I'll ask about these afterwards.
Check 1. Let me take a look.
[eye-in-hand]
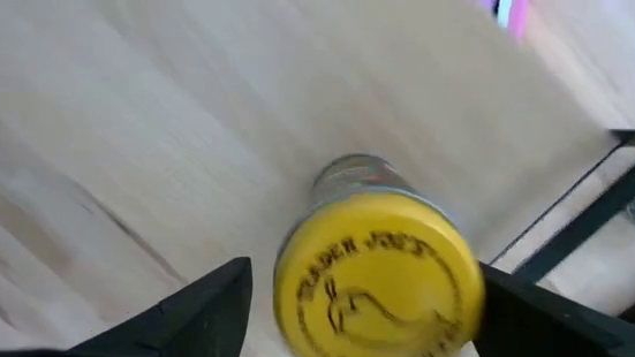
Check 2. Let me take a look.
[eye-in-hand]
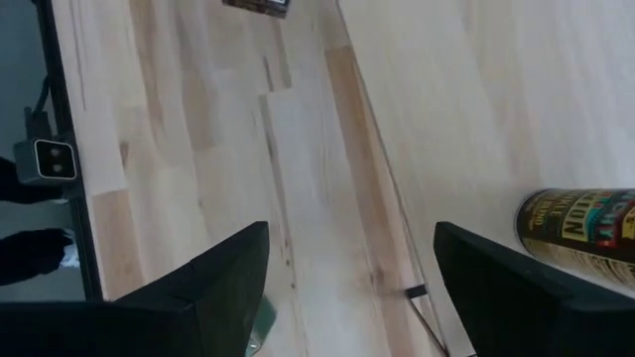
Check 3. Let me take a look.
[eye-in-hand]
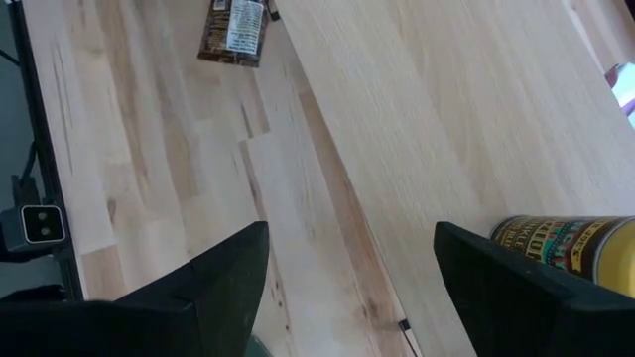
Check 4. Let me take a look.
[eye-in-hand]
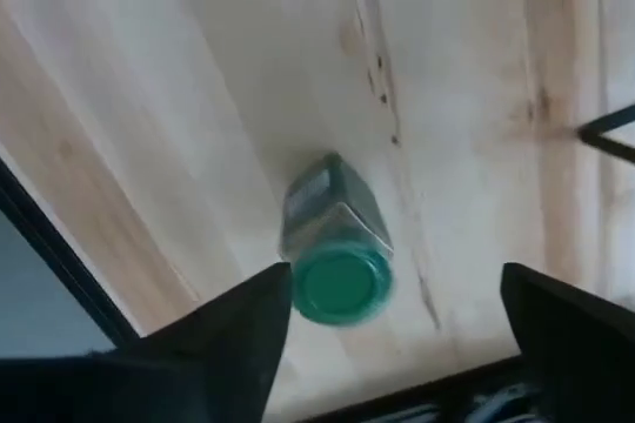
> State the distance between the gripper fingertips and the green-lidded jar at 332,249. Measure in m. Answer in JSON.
{"estimate_m": 0.048}
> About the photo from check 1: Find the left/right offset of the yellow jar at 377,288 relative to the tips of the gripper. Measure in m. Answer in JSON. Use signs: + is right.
{"right_m": 0.002}
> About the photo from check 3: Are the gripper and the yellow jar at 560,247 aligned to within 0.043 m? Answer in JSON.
{"estimate": false}
